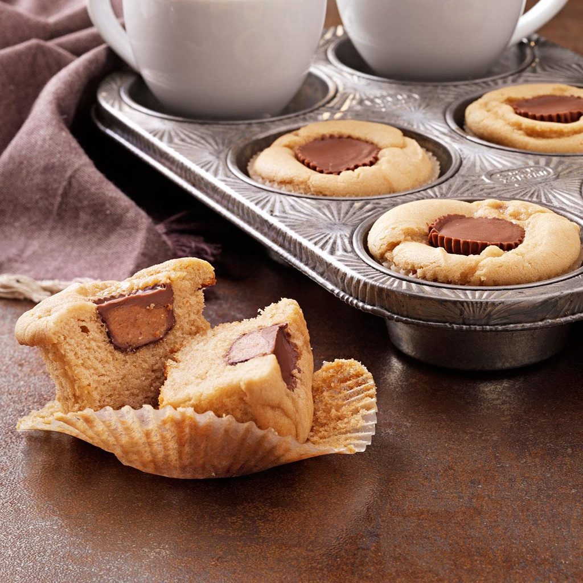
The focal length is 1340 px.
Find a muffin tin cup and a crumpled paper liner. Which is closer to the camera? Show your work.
Muffin tin cup: at (269, 138), depth ≈ 47.0 cm
Crumpled paper liner: at (224, 436), depth ≈ 33.3 cm
Comparison: 33.3 < 47.0
Closer: crumpled paper liner
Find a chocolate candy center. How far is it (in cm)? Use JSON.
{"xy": [473, 234], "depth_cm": 38.4}
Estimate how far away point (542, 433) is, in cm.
35.7
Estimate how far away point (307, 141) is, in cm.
45.9
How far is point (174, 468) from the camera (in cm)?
34.3
